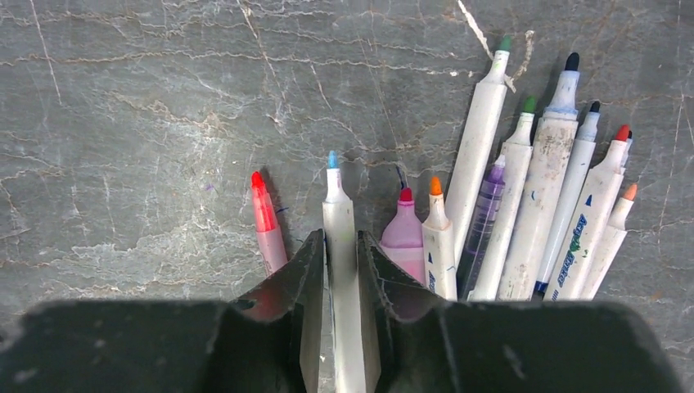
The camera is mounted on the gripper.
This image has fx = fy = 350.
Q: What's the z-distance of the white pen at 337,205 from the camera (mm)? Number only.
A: 140
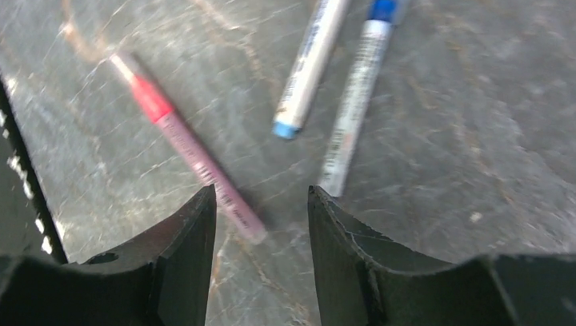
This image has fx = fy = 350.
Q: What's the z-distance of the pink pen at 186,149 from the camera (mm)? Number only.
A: 170
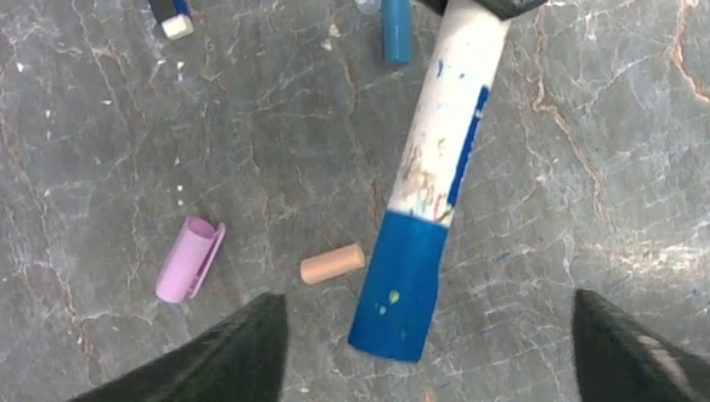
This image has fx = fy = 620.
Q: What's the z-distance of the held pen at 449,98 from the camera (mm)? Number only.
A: 132
